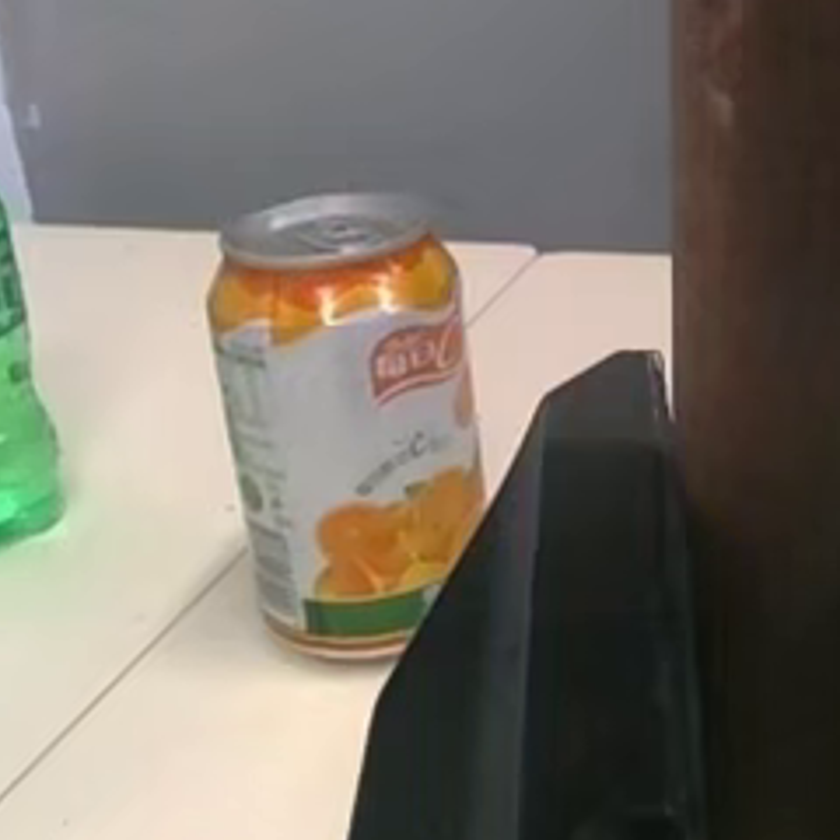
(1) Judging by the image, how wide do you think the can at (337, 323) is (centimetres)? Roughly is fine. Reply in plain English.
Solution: In reality, the can at (337, 323) is 6 cm wide.
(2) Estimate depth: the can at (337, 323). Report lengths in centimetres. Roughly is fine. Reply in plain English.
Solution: The estimated depth of the can at (337, 323) from the camera is 32 cm.
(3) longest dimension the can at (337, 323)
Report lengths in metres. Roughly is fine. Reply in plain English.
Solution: The true length of the can at (337, 323), not its pixel size, is 0.12 m.
